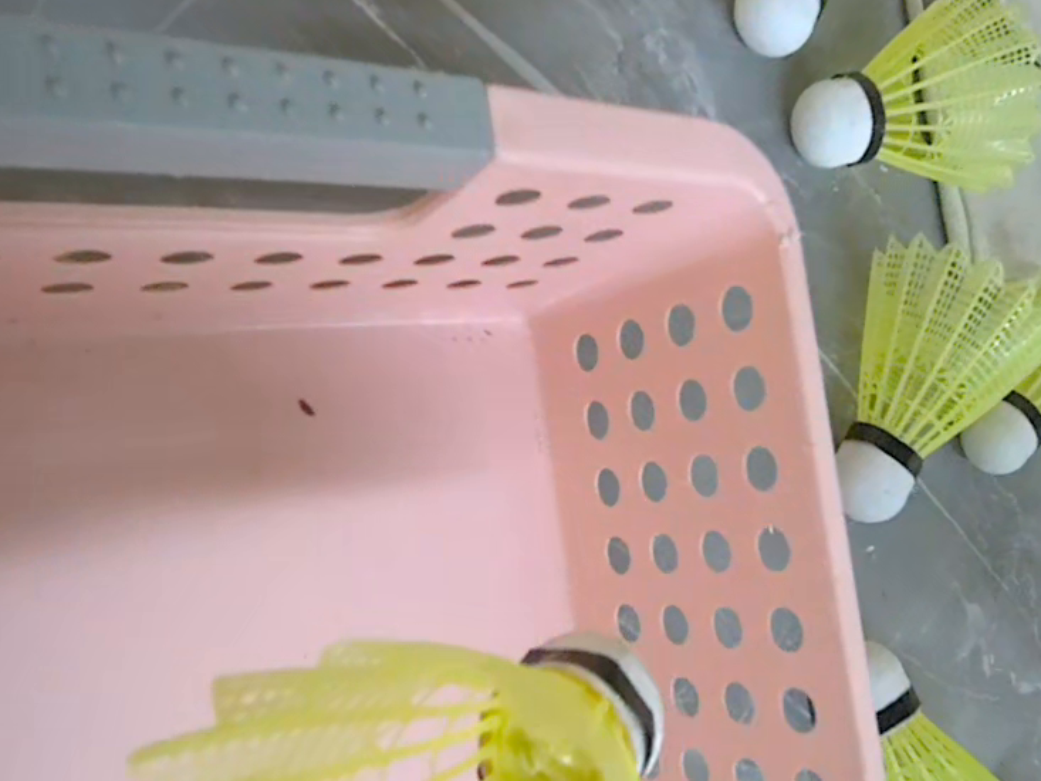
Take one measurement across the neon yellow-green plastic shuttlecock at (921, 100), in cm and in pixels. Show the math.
Real size ≈ 5.5 cm
Edge pixels: (885, 47), (980, 189)
Apparent size = √((980 − 885)² + (189 − 47)²) = 171 px
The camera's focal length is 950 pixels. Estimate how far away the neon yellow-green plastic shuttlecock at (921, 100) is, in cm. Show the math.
Distance from the camera = focal length × real size / apparent size = 950 × 5.5 / 171 = 30.6 cm
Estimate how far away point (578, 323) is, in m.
0.22
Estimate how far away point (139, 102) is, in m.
0.11
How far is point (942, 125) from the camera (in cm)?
31.0
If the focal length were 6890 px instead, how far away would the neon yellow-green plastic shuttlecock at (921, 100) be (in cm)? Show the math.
Distance from the camera = focal length × real size / apparent size = 6890 × 5.5 / 171 = 221.6 cm
